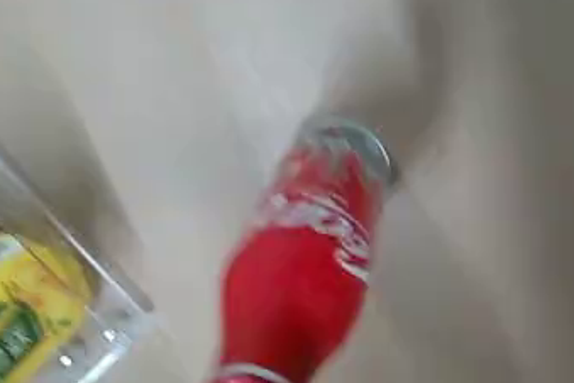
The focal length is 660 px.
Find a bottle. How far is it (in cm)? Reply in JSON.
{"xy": [300, 263], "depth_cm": 21.4}
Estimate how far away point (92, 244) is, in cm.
37.1
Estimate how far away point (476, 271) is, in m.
0.347
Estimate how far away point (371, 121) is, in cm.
31.2
